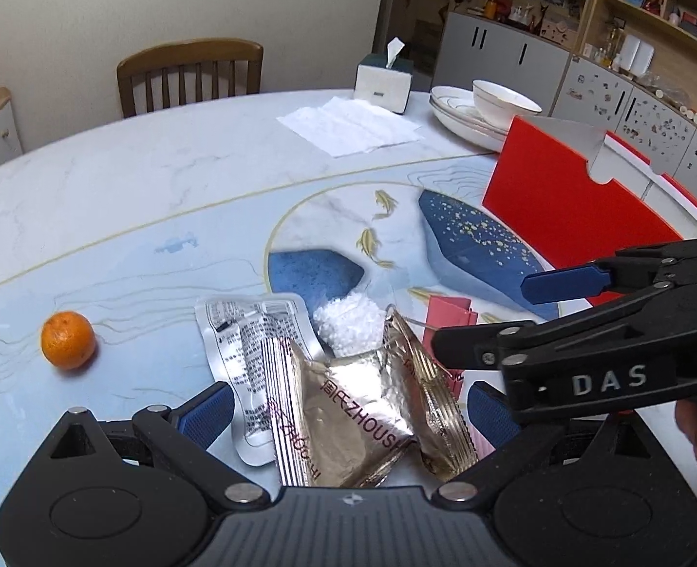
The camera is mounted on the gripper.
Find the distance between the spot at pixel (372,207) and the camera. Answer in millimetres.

About 337 mm

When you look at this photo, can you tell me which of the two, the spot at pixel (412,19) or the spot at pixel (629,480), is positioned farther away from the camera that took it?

The spot at pixel (412,19)

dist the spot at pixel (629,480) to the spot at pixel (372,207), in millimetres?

About 311 mm

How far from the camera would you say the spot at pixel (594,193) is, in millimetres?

About 257 mm

